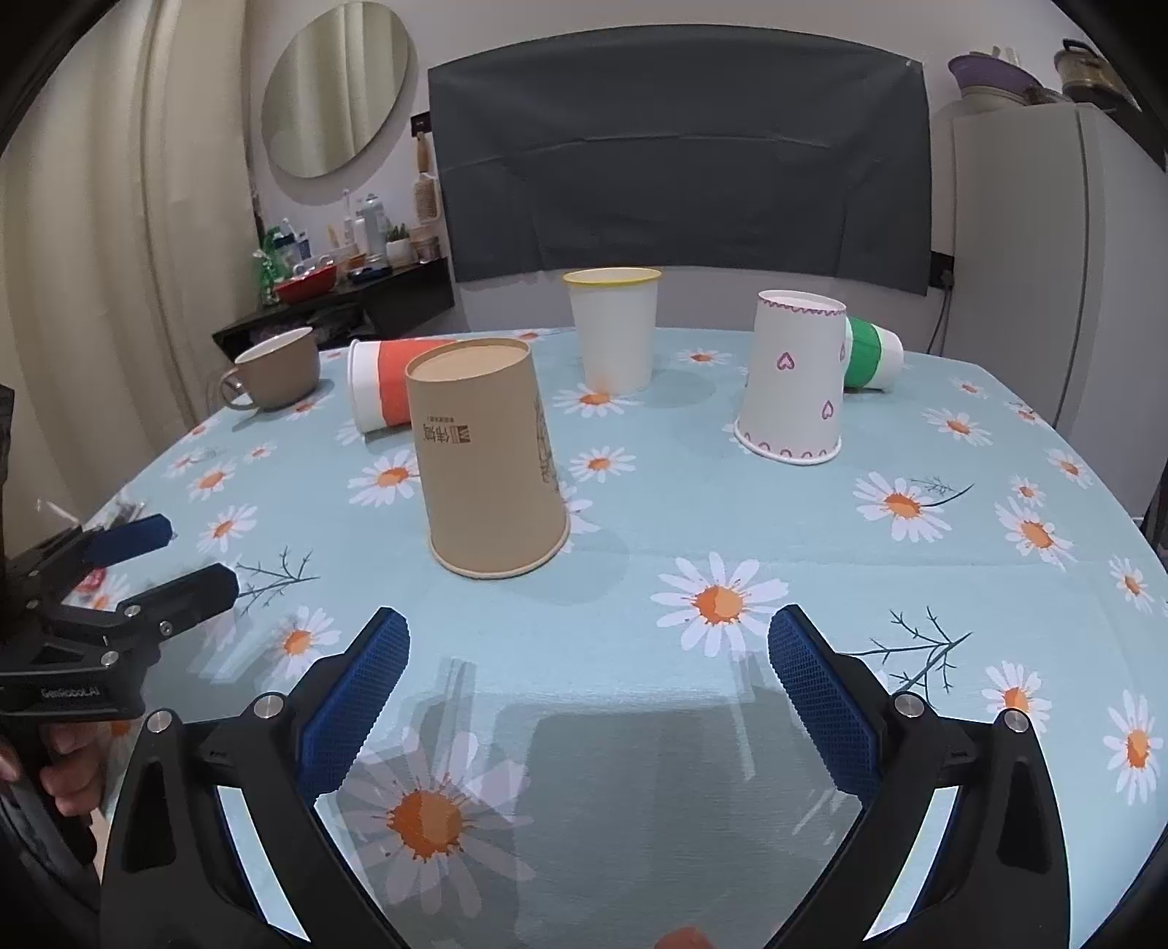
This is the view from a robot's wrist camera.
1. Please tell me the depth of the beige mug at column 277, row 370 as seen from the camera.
14.9 in
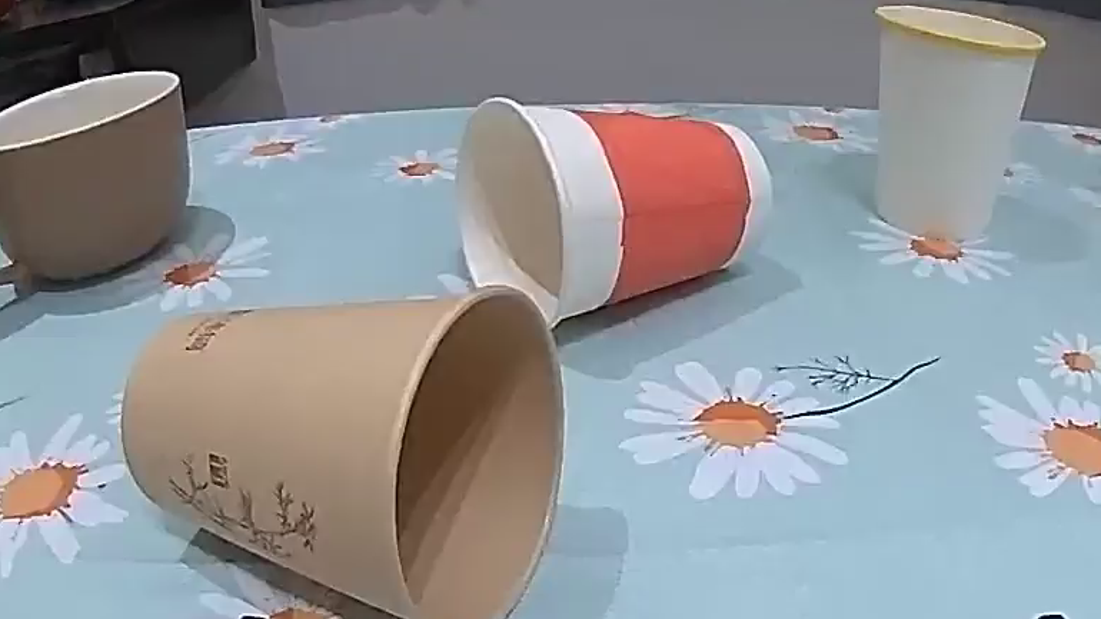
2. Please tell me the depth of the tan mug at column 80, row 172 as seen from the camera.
10.9 in
